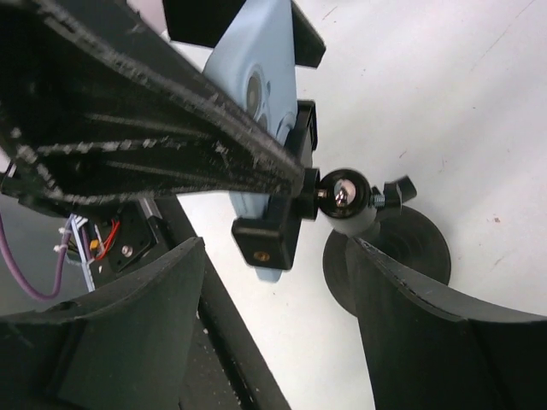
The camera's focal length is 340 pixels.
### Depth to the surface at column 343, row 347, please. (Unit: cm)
about 29.9 centimetres

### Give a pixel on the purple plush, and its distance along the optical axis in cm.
I can't answer that: there isn't a purple plush in the photo.

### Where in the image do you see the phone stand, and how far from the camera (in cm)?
column 420, row 243, 29.7 centimetres

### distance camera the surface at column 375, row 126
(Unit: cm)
about 36.2 centimetres

